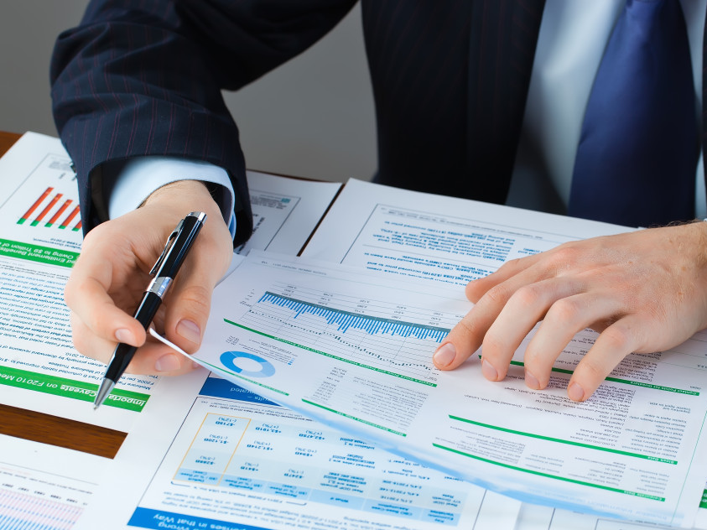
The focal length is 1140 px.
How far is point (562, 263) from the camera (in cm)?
66.8
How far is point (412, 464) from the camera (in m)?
0.58
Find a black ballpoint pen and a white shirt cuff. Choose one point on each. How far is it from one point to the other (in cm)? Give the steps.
Black ballpoint pen: at (153, 293), depth: about 60.8 cm
White shirt cuff: at (162, 175), depth: about 70.6 cm
Offset across the image: about 7.5 cm
Depth offset = 70.6 - 60.8 = 9.8 cm
Total distance = sqrt(offset across the image^2 + depth offset^2) = sqrt(7.5^2 + 9.8^2) = 12.3 cm
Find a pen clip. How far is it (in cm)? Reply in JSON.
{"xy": [167, 248], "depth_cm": 63.2}
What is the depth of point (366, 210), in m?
0.76
